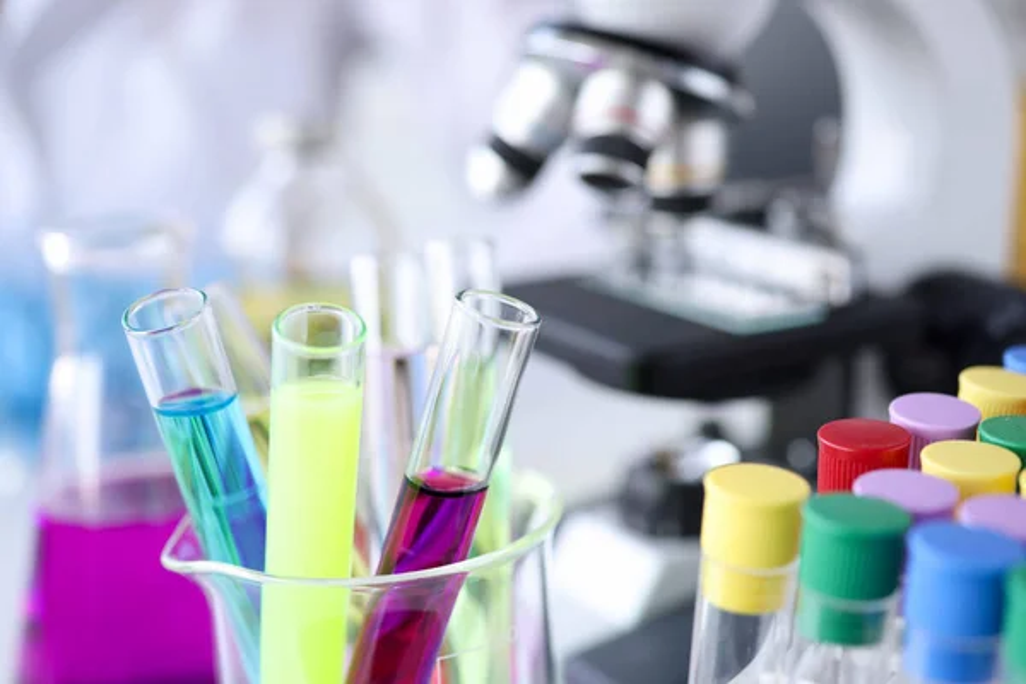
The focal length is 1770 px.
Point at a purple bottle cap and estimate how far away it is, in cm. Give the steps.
Location: (910, 493)
Endpoints: (857, 479), (956, 503)
Span in pixels = √((956 - 857)² + (503 - 479)²) = 102 px
Real span ≈ 1.5 cm
Distance = focal length · real span / span in pixels = 1770 · 1.5 / 102 = 26.0 cm
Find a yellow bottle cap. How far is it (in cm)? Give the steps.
Location: (751, 536)
Endpoints: (741, 613), (760, 464)
Span in pixels = √((760 - 741)² + (613 - 464)²) = 150 px
Real span ≈ 2.3 cm
Distance = focal length · real span / span in pixels = 1770 · 2.3 / 150 = 27.1 cm
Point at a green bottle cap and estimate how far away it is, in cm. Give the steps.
Location: (849, 566)
Endpoints: (837, 643), (860, 498)
Span in pixels = √((860 - 837)² + (643 - 498)²) = 147 px
Real span ≈ 2.1 cm
Distance = focal length · real span / span in pixels = 1770 · 2.1 / 147 = 25.3 cm
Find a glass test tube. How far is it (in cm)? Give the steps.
Location: (390, 378)
Endpoints: (377, 563), (397, 252)
Span in pixels = √((397 - 377)² + (563 - 252)²) = 312 px
Real span ≈ 5.7 cm
Distance = focal length · real span / span in pixels = 1770 · 5.7 / 312 = 32.3 cm
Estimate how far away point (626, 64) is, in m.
0.454
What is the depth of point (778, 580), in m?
0.265
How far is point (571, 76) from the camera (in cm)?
47.0
